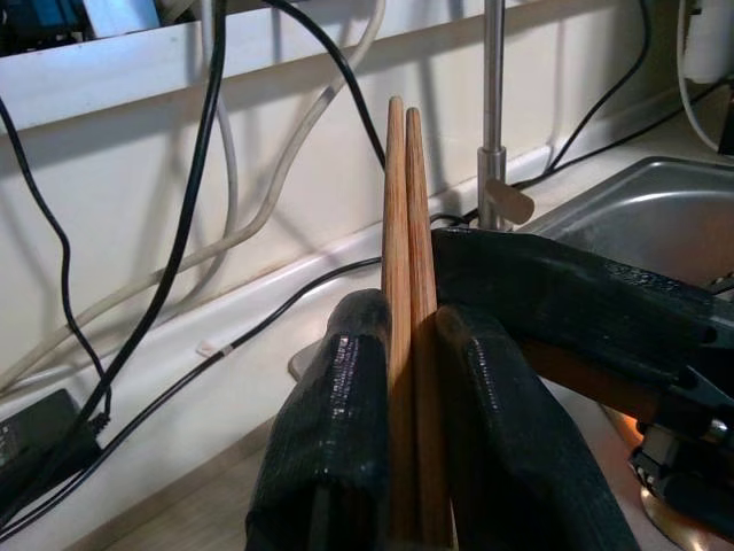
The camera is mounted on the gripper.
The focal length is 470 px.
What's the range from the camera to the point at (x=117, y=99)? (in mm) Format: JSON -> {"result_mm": 276}
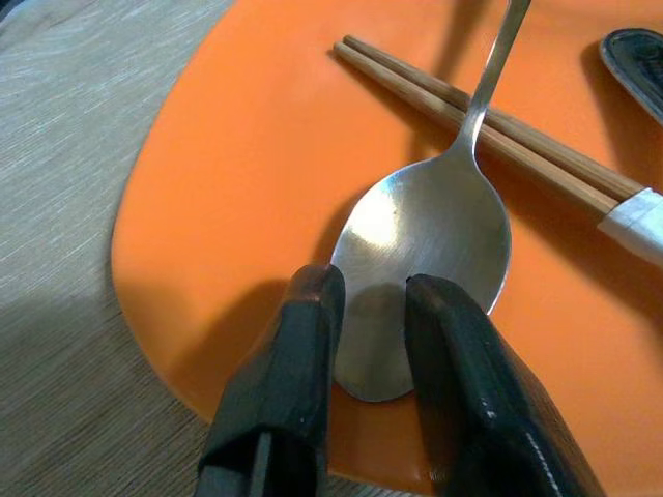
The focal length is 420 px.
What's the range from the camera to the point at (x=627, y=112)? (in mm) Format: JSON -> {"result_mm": 125}
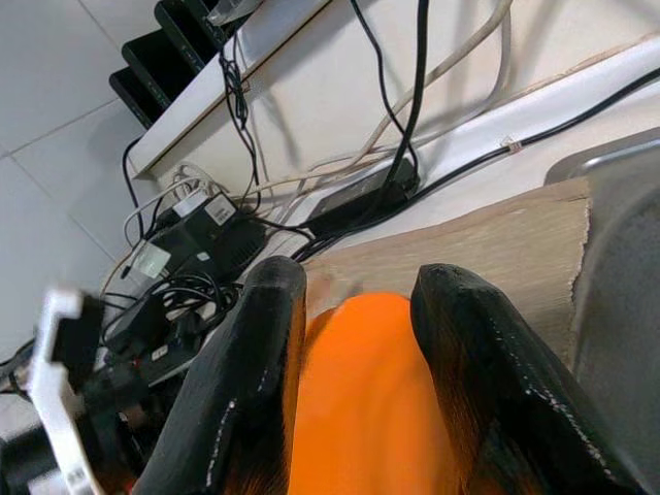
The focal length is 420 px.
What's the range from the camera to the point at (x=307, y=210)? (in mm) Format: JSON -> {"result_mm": 549}
